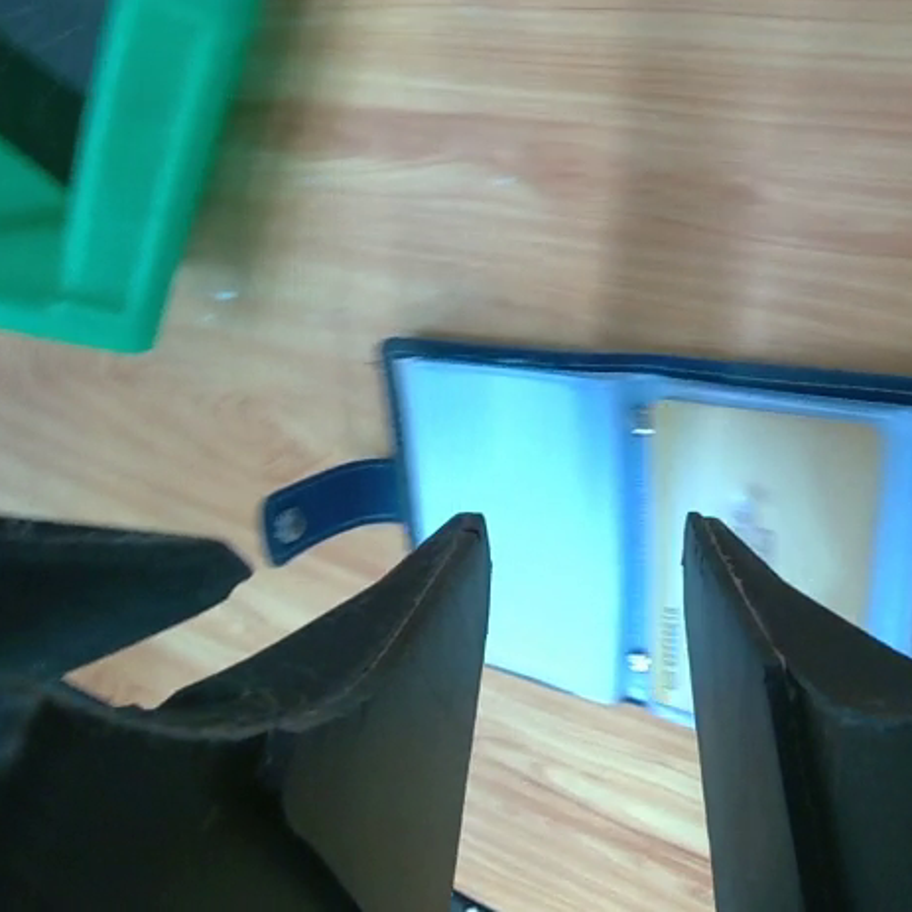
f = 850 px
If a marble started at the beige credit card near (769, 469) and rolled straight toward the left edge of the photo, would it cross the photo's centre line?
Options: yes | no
yes
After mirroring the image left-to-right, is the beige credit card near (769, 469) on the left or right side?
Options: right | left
left
